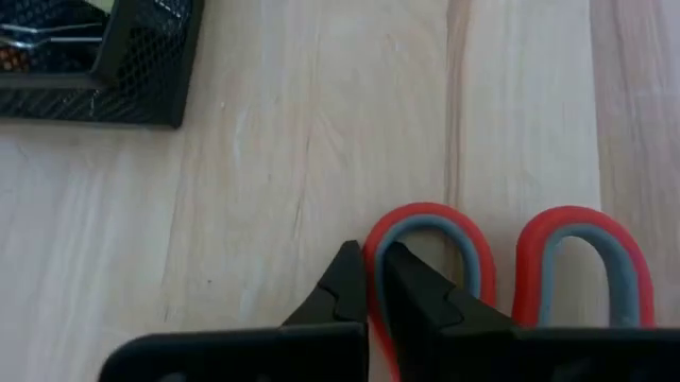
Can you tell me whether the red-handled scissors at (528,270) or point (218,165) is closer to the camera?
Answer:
The red-handled scissors at (528,270) is in front.
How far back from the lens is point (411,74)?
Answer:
Point (411,74) sits about 11.3 centimetres away.
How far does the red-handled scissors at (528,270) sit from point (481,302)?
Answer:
My estimate is 3.3 centimetres.
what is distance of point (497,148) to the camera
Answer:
10.6 centimetres, roughly.
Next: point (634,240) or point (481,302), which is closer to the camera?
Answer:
Point (481,302), I think.
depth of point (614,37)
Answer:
That's 10.6 centimetres.
